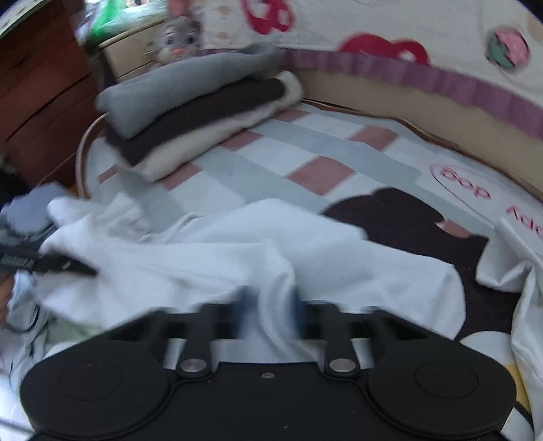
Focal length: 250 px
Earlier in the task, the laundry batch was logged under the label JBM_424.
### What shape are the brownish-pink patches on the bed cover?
Squares or rectangles

### What distance is the spot at pixel 323,27 from the camera at (millimeters)?
It's roughly 337 millimetres from the lens.

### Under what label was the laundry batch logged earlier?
The laundry batch was logged under the label JBM_424.

### The spot at pixel 317,167 is how far from the camera (millimeters)?
330 millimetres or so.

### How much distance separates the camera from the bed seen at 260,155 (millimeters)?
Depth: 382 millimetres.

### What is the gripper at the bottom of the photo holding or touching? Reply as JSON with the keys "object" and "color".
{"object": "cloth", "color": "white"}

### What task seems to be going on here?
Sorting and folding laundry

